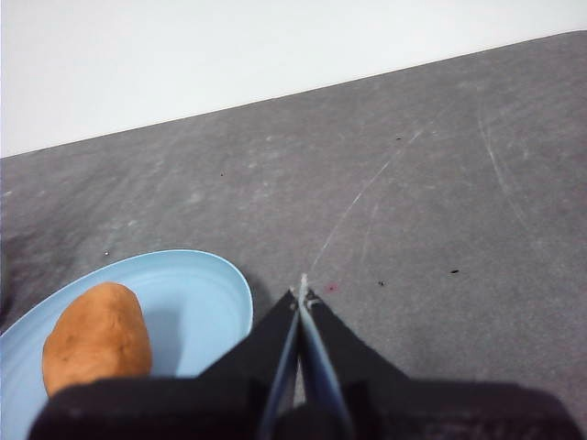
(1) How much farther from the camera is point x=221, y=241 than point x=541, y=351?
Solution: 6.5 in behind.
(2) how far away is point x=529, y=188 from point x=28, y=170
Solution: I get 29.6 in.
(3) Need depth of point x=28, y=170 from the camera.
Solution: Estimated at 28.0 in.
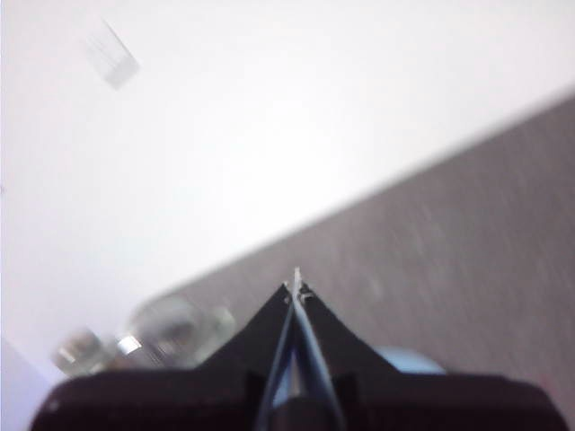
(4) How much farther from the camera is point x=151, y=189 than point x=183, y=88?
Solution: 5.6 in behind.
(5) how far away is point x=423, y=91 from point x=31, y=118
Solution: I get 33.0 in.
(6) Need depth of point x=135, y=74 from the camera.
Solution: Estimated at 32.4 in.
